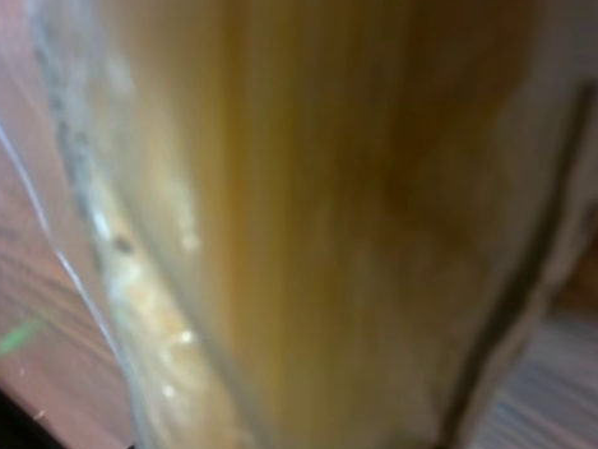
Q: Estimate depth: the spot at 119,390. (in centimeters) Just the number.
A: 21.1
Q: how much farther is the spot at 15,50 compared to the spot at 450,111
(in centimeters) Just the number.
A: 5.8
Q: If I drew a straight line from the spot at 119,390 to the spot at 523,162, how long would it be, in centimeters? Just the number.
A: 21.4
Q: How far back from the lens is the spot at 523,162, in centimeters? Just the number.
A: 7.4
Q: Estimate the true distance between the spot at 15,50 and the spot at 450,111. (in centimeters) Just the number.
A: 13.6
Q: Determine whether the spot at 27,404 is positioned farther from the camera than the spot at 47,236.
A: yes
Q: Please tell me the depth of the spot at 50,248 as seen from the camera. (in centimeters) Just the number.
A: 17.8
